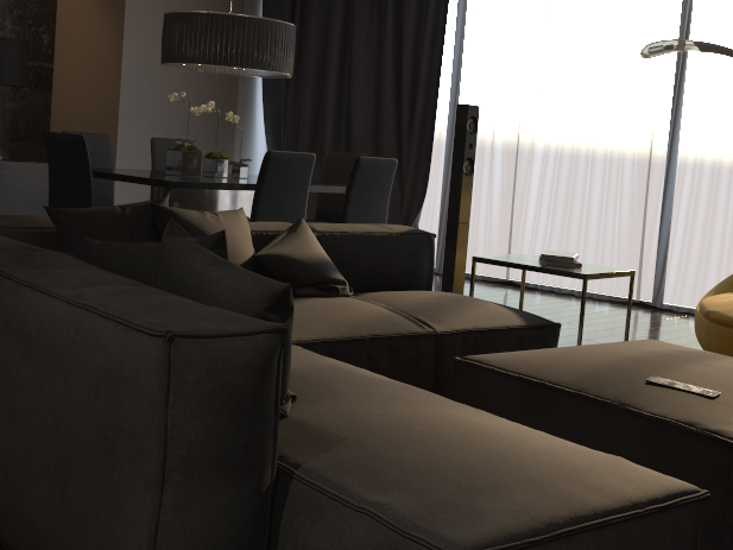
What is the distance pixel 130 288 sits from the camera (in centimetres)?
225

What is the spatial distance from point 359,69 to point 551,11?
69.2 inches

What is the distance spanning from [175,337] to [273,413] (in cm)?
27

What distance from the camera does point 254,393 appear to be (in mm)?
1977

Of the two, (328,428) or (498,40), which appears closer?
(328,428)

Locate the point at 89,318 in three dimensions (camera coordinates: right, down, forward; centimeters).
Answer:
(-56, 9, 213)

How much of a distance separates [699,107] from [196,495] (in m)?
6.30

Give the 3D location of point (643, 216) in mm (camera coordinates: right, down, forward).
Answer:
(2044, -431, 7661)

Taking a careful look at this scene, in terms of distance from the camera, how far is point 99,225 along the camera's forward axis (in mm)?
3653

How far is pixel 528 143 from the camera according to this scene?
820 cm

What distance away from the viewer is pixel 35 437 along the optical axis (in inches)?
87.0

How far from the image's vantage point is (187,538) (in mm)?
1938

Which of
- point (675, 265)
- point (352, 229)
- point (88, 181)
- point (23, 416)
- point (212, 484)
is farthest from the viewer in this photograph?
point (675, 265)

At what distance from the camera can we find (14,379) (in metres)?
2.32

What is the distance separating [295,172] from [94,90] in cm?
360

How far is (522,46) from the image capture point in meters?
8.14

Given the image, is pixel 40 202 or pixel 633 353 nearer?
pixel 633 353

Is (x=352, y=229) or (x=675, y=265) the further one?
(x=675, y=265)

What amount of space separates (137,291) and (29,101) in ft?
23.4

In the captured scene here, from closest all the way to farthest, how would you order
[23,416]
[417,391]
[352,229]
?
[23,416] < [417,391] < [352,229]

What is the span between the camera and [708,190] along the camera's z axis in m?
7.39

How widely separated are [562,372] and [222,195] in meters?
3.64

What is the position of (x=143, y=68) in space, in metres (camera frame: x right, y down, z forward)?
(-1.81, -1.68, 8.44)
